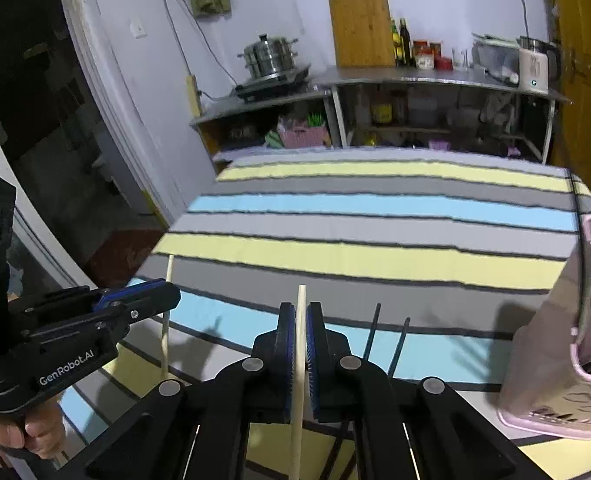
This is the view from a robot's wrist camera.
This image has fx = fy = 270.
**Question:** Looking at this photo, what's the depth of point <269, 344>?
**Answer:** 9.5 centimeters from the camera.

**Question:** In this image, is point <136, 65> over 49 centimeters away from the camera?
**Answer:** Yes

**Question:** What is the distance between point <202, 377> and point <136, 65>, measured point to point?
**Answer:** It comes to 127.7 centimeters.

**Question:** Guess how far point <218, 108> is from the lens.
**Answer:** 123.8 centimeters.

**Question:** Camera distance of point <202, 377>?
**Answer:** Point <202, 377> sits about 23.5 centimeters away.

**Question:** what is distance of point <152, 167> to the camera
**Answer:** Close to 112.7 centimeters.

